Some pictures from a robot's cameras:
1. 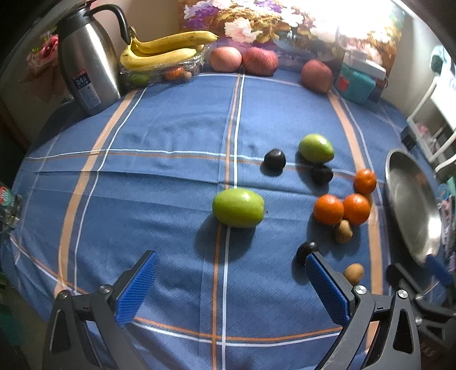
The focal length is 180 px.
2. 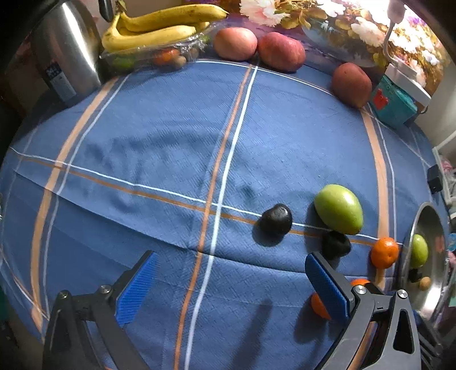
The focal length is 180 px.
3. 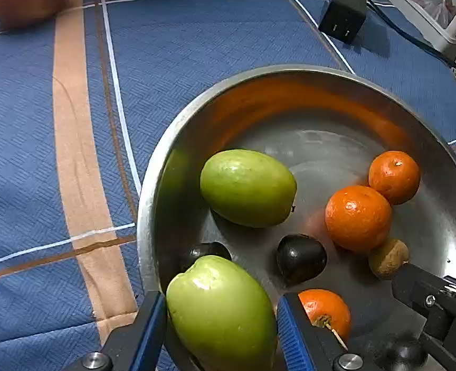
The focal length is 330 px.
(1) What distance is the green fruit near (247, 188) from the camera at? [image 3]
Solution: Around 155 mm.
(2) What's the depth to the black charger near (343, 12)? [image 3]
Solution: Around 263 mm.
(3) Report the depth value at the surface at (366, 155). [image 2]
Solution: Around 181 mm.
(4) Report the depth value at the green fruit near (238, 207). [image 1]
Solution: Around 158 mm.
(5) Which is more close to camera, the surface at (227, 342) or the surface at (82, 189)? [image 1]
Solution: The surface at (227, 342).
